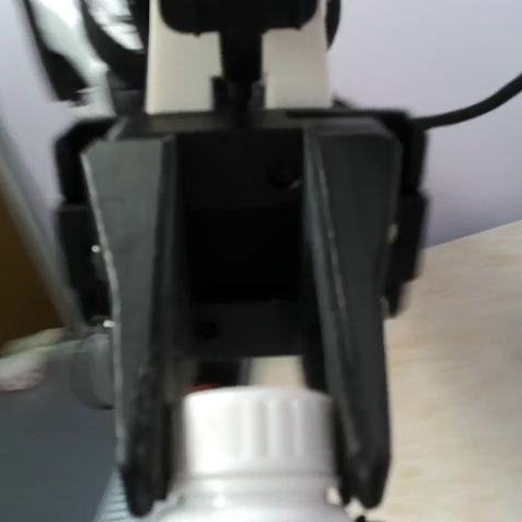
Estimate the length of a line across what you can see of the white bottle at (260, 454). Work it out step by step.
True size ≈ 2.3 cm
Edge pixels: (177, 454), (333, 454)
Apparent size = 333 − 177 = 156 px
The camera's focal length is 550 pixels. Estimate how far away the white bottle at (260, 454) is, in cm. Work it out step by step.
Depth = focal length × true size / apparent size = 550 × 2.3 / 156 = 8.1 cm
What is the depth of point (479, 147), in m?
0.723
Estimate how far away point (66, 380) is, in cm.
77.2
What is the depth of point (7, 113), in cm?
73.8
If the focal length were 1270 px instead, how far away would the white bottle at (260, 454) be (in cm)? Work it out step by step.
Depth = focal length × true size / apparent size = 1270 × 2.3 / 156 = 18.7 cm
